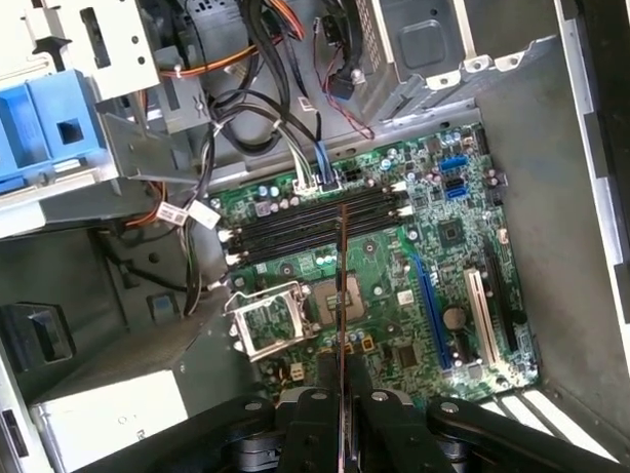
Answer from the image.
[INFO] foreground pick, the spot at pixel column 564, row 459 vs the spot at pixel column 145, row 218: spot at pixel column 564, row 459
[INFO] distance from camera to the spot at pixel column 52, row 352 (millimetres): 220
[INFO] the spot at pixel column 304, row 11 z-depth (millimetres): 342
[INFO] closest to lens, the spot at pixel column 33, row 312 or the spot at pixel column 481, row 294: spot at pixel column 33, row 312
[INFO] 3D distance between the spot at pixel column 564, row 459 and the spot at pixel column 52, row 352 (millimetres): 240
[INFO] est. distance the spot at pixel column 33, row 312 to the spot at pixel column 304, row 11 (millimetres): 300
